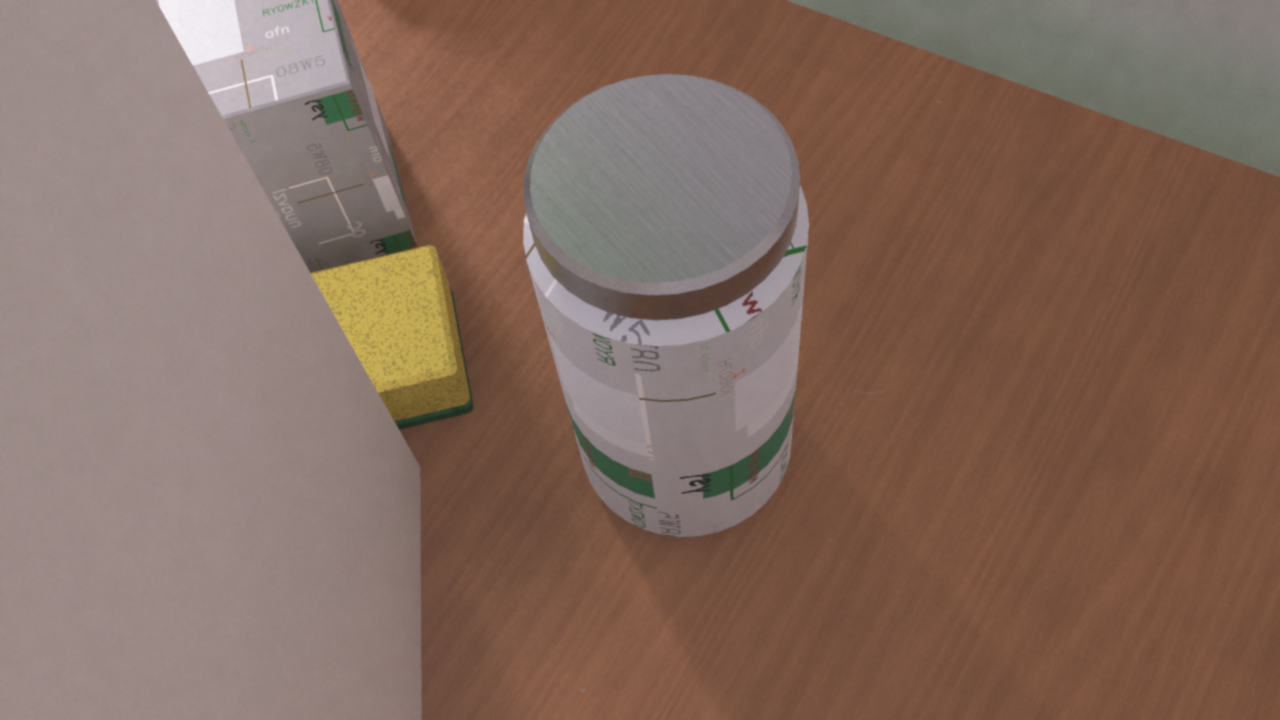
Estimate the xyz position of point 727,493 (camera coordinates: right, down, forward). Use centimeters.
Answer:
(2.7, 4.1, 36.9)

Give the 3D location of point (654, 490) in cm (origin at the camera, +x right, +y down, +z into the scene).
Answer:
(0.4, 4.0, 36.3)

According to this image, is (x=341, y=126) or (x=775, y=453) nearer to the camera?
(x=775, y=453)

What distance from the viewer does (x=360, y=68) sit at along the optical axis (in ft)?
1.484

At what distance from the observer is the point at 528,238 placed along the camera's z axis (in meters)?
0.302

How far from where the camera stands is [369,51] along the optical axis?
522mm

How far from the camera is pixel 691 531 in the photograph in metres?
0.390

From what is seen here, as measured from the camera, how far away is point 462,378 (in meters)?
0.414

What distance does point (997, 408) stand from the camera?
1.361 ft

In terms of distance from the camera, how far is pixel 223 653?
226mm

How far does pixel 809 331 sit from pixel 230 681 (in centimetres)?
26.1

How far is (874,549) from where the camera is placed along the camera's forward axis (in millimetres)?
393

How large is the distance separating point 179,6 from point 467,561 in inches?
8.44

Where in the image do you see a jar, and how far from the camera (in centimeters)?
(672, 294), 27.1 centimeters

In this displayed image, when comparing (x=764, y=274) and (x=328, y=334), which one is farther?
(x=328, y=334)

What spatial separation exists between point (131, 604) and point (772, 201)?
6.38 inches

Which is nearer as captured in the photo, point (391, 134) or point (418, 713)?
point (418, 713)

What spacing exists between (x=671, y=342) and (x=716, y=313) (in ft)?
0.042
